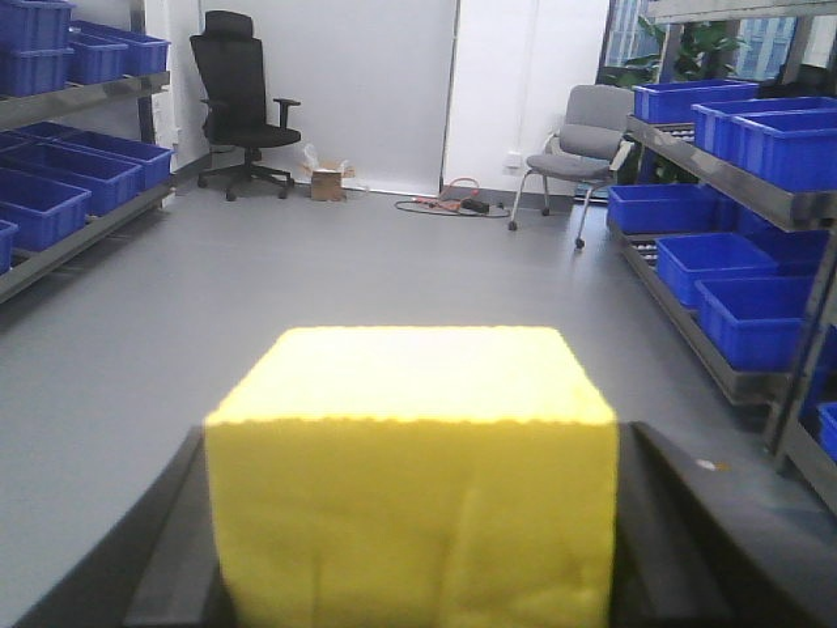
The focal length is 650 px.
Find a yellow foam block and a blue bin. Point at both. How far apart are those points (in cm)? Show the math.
Yellow foam block: pixel (411, 476), depth ~ 7.6 cm
Blue bin: pixel (704, 255), depth ~ 257.2 cm
Gap across the image ~ 114.1 cm
Depth gap = 257.2 - 7.6 = 249.6 cm
Distance = sqrt(gap across the image**2 + depth gap**2) = sqrt(114.1**2 + 249.6**2) = 274.4 cm
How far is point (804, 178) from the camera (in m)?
1.69
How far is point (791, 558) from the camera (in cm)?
6.9
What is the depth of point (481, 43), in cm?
396.0
